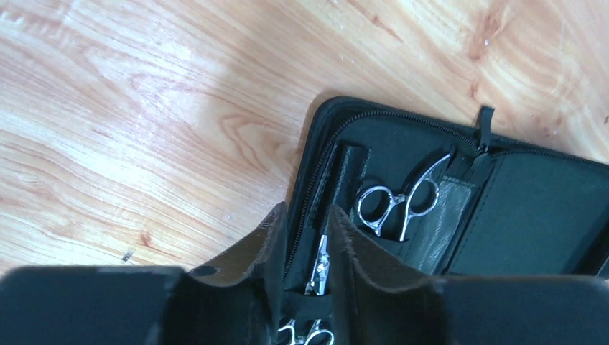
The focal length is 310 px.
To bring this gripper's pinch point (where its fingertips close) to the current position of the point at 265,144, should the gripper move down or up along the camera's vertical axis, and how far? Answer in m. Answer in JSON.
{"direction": "up", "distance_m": 0.034}

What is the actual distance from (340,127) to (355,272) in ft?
0.327

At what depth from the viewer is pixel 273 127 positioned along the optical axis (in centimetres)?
16.4

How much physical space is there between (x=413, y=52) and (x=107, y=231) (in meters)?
0.189

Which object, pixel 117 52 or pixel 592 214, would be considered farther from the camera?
pixel 592 214

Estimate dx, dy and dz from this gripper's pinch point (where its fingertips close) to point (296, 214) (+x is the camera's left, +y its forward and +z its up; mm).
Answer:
(6, 28, -5)

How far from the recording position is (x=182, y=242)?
17.6cm

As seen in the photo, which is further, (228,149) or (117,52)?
(228,149)

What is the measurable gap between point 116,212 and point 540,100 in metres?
0.262

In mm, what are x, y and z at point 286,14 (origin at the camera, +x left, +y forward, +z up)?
(11, 145, 75)

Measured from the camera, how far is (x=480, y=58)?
0.583 ft

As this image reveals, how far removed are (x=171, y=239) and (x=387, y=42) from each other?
159mm

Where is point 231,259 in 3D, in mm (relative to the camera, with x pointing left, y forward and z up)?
(21, 83, -22)

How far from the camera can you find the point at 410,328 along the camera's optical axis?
4.5cm

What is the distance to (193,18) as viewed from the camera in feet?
0.447

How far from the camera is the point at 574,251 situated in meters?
0.208

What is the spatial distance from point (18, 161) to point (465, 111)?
0.774ft

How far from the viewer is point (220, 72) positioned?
5.80 inches

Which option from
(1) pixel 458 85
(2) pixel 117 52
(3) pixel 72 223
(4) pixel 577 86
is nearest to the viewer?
(2) pixel 117 52

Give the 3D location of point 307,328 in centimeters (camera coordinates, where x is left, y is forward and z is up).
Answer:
(0.2, 20.6, -10.2)

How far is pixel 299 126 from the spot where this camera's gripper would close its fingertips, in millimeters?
47

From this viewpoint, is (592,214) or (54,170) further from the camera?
(592,214)

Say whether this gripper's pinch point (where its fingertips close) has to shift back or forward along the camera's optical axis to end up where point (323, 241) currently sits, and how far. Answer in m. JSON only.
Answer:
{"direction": "forward", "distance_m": 0.034}

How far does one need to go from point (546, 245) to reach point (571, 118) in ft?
0.293

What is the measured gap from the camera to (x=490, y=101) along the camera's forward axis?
19.0 cm

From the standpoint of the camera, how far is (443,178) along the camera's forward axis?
189 millimetres

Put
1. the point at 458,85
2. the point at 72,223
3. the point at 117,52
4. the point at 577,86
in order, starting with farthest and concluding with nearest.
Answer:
the point at 577,86 > the point at 458,85 > the point at 72,223 > the point at 117,52
